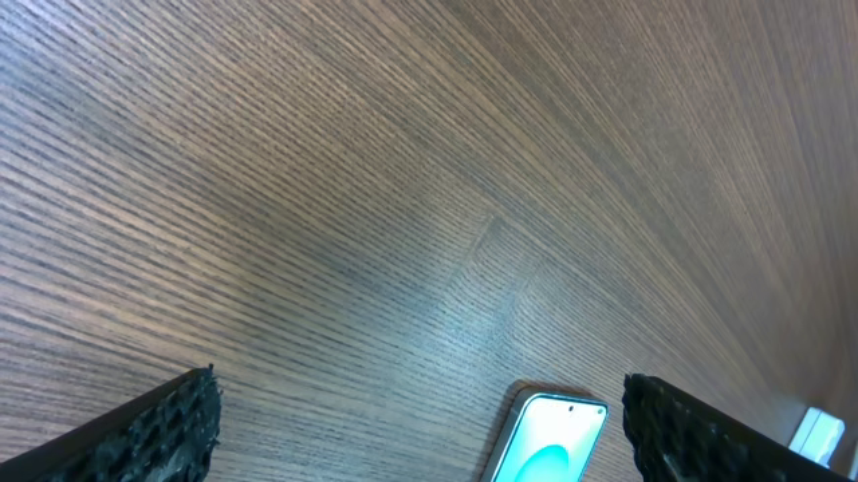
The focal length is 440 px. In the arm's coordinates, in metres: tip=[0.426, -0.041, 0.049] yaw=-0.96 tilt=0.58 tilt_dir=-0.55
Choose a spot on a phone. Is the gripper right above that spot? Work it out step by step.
Phone: at (550, 439)
Going straight down, the gripper lands at: (330, 302)
Gap right in the picture ≈ 0.108 m
Gap up in the picture ≈ -0.093 m
Picture right, in the arm's axes = (cos(yaw), sin(yaw)) = (cos(-0.96), sin(-0.96)) = (0.574, -0.819)
Picture up, in the arm's axes = (-sin(yaw), cos(yaw)) = (0.819, 0.574)
Move = gap right * picture right + gap up * picture up = 0.108 * (0.574, -0.819) + (-0.093) * (0.819, 0.574) = (-0.014, -0.142) m
Goal = tip + move = (0.426, -0.041) + (-0.014, -0.142) = (0.412, -0.183) m
Length of the move = sqrt((-0.014)^2 + (-0.142)^2) = 0.143 m
Lined up (within 0.02 m)? 0.143 >= 0.02, so no
